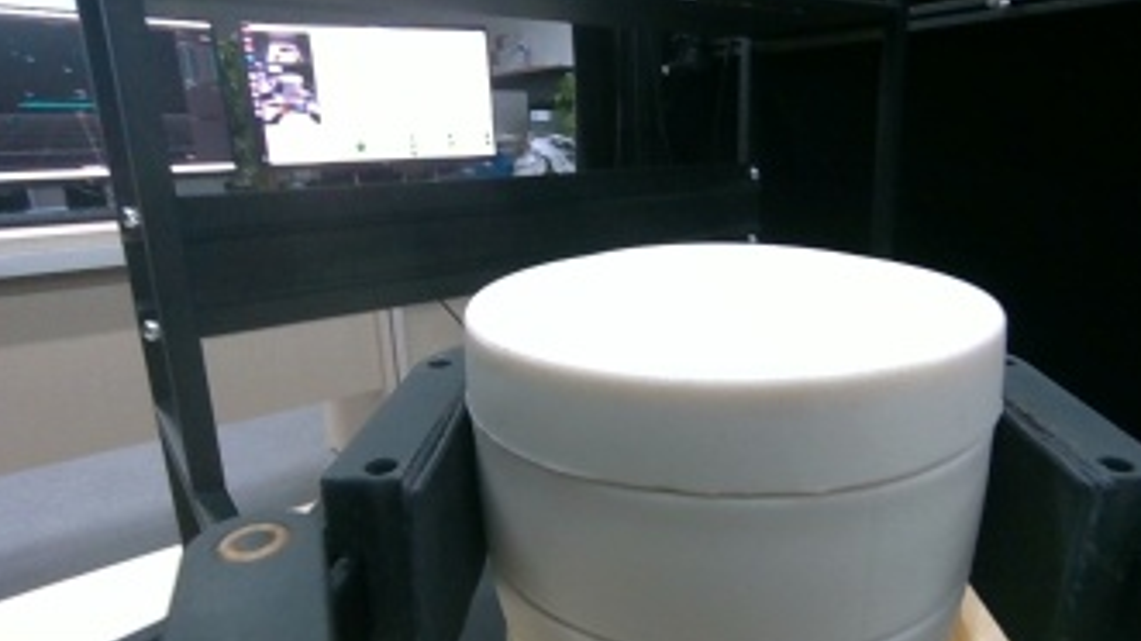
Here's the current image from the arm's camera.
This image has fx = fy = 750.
Operator: Does the left side of the frame lie nearer to the monitor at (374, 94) than the right side does?
Robot: yes
Operator: For someone standing behind the camera and looking the same way, is the monitor to their left or right?
Robot: left
